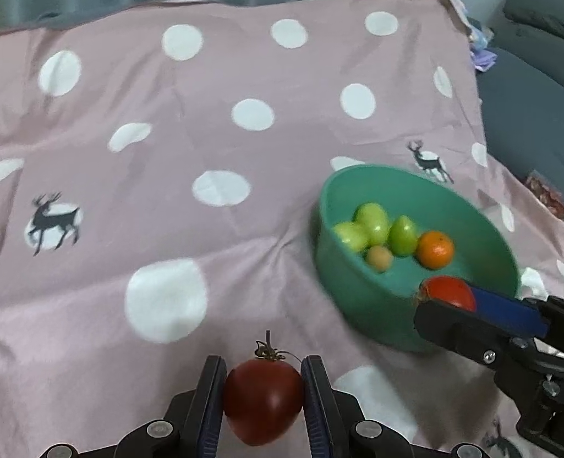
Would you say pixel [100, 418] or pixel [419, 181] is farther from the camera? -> pixel [419, 181]
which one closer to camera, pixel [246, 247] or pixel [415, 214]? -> pixel [246, 247]
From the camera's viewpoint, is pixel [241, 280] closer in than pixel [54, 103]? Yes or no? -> yes
